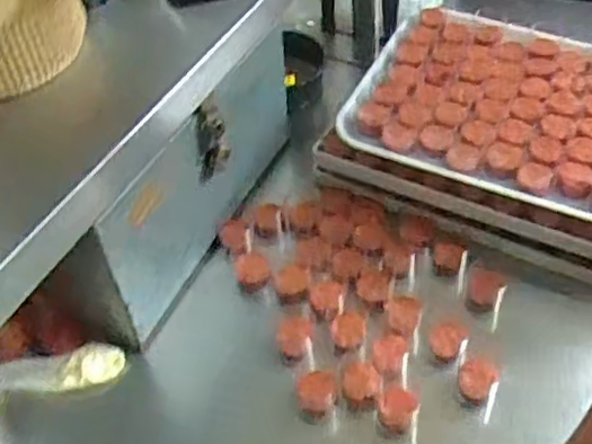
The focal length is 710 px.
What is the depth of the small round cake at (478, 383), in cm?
73.3
